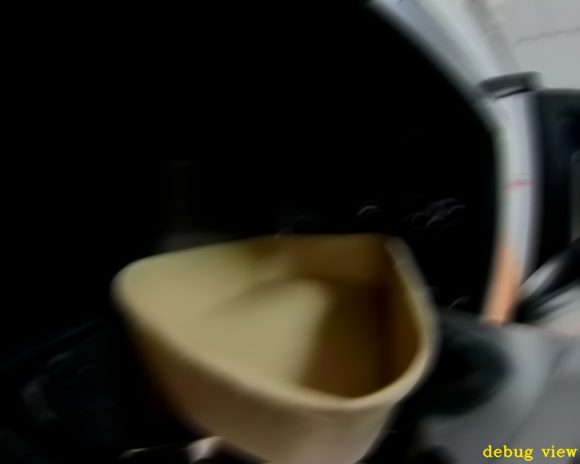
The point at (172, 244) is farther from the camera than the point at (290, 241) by 5 inches.
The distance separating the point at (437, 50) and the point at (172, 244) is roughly 14 inches.
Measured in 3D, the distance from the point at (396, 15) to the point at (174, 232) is 13 inches.
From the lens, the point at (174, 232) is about 12 inches away.
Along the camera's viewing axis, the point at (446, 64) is 3 inches out.
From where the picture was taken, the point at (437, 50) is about 3 inches away.
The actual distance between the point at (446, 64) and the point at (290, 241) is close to 6 inches.
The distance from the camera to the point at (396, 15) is 2 inches.
